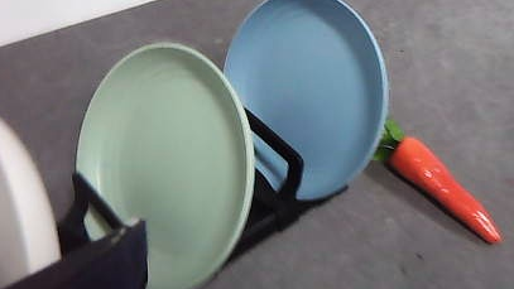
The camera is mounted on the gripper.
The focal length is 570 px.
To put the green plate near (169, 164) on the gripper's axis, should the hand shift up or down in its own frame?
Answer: It's down in the gripper's frame.
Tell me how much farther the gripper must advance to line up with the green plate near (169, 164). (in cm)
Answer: 32.9 cm forward.
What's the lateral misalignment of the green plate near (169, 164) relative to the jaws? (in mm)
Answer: Roughly 147 mm to the left.
